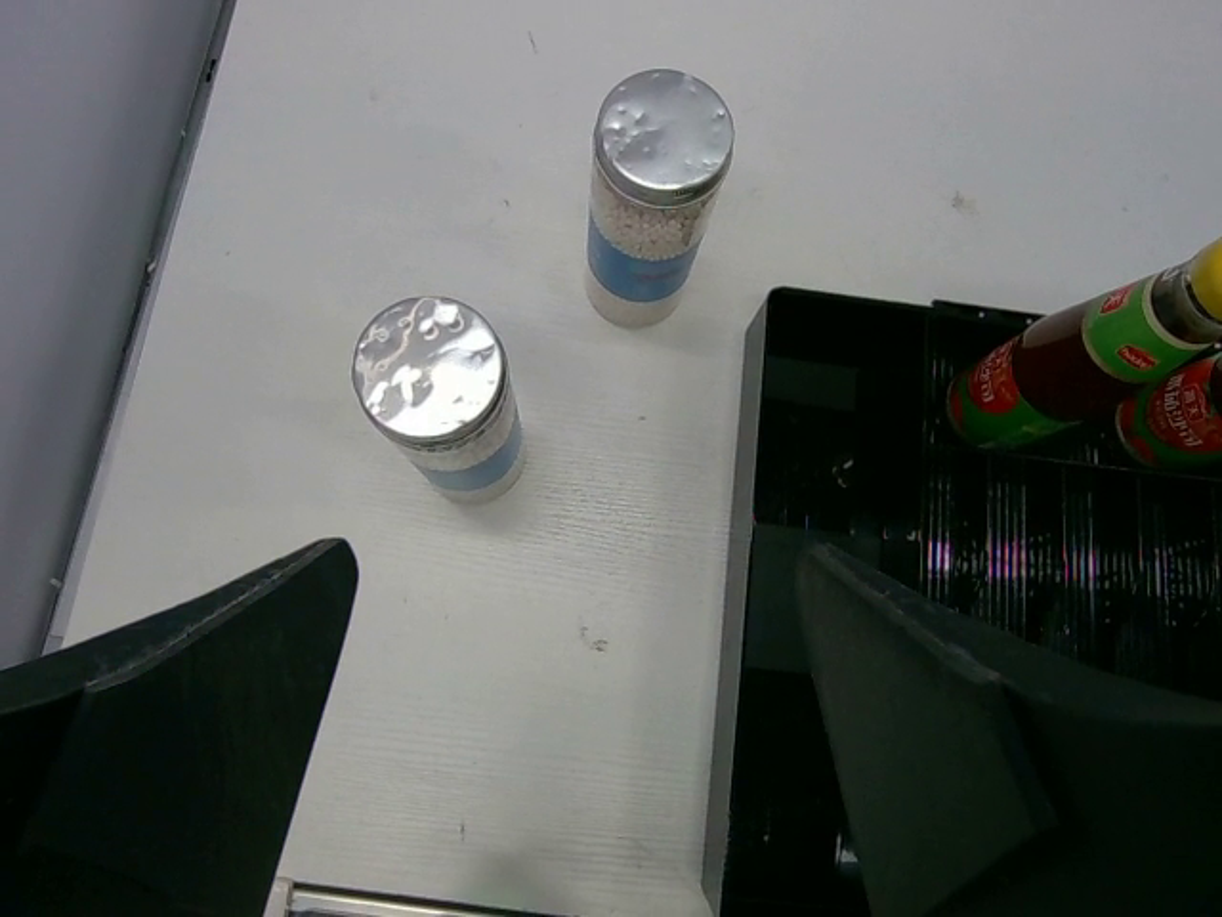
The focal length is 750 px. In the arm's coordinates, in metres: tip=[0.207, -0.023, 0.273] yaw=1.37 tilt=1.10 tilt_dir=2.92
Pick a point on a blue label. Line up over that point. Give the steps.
Blue label: pixel (634, 277)
Spot straight below the gripper: (568, 604)
Offset right in the image ≈ 0.030 m
Offset up in the image ≈ 0.161 m
Image right, in the arm's axes = (cos(yaw), sin(yaw)) = (cos(1.37), sin(1.37)) = (0.199, 0.980)
Image up, in the arm's axes = (-sin(yaw), cos(yaw)) = (-0.980, 0.199)
Move = offset right * image right + offset up * image up = 0.030 * (0.199, 0.980) + 0.161 * (-0.980, 0.199) = (-0.152, 0.061) m
Target = tip + move = (0.207, -0.023) + (-0.152, 0.061) = (0.055, 0.038) m
Distance to move = sqrt((-0.152)^2 + 0.061^2) = 0.164 m
Lined up before the move (within 0.02 m)? 0.164 >= 0.02, so no
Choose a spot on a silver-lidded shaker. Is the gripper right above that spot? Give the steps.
Silver-lidded shaker: pixel (430, 367)
Spot straight below the gripper: (568, 604)
Offset right in the image ≈ -0.053 m
Offset up in the image ≈ 0.081 m
Image right, in the arm's axes = (cos(yaw), sin(yaw)) = (cos(1.37), sin(1.37)) = (0.199, 0.980)
Image up, in the arm's axes = (-sin(yaw), cos(yaw)) = (-0.980, 0.199)
Move = offset right * image right + offset up * image up = -0.053 * (0.199, 0.980) + 0.081 * (-0.980, 0.199) = (-0.090, -0.036) m
Target = tip + move = (0.207, -0.023) + (-0.090, -0.036) = (0.117, -0.059) m
Distance to move = sqrt((-0.090)^2 + (-0.036)^2) = 0.097 m
Lined up (within 0.02 m)? 0.097 >= 0.02, so no
